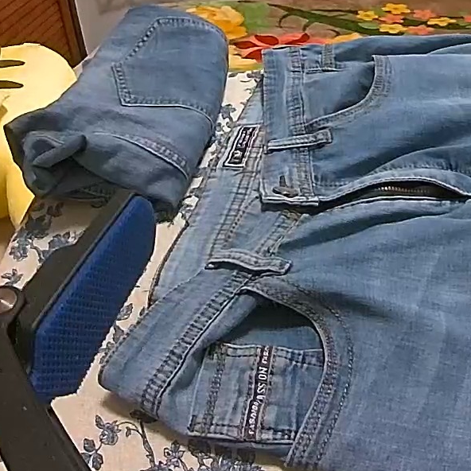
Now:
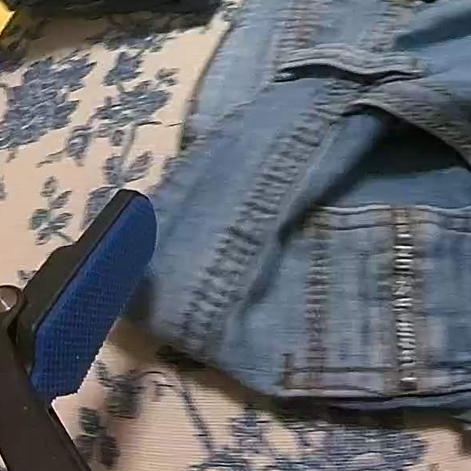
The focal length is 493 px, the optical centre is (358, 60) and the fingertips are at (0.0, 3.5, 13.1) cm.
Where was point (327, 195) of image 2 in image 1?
[226, 337]
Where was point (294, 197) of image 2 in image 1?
[203, 338]
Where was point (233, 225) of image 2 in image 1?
[172, 349]
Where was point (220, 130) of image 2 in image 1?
[170, 298]
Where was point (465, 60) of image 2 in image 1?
[314, 263]
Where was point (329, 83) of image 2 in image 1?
[233, 274]
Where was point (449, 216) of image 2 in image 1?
[294, 354]
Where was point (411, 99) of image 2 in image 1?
[274, 288]
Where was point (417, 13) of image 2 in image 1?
[299, 225]
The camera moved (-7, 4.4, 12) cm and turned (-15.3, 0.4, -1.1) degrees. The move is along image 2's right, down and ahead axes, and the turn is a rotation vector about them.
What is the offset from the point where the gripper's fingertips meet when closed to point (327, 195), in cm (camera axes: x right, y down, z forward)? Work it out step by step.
Match in image 1: (226, 337)
Lens distortion: too large to triangulate
Estimated depth: about 15.4 cm
Right of the camera = (x - centre x) * depth / focal length = (327 - 358) * 15.4 / 493 = -1.0 cm
Down from the camera = (y - centre y) * depth / focal length = (195 - 60) * 15.4 / 493 = 4.2 cm
Offset = (right, down, depth) - fingertips = (-1.0, 4.2, 15.4) - (0.0, 3.5, 13.1) = (-1.0, 0.7, 2.3) cm
Between the fingers? no
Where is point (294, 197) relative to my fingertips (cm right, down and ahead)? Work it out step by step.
Match in image 1: (203, 338)
Lens distortion: too large to triangulate
Estimated depth: about 14.5 cm
Right of the camera: about -1.9 cm
Down from the camera: about 4.2 cm
Offset = (right, down, depth) - fingertips = (-1.9, 4.2, 14.5) - (0.0, 3.5, 13.1) = (-1.9, 0.7, 1.4) cm
Between the fingers? maybe
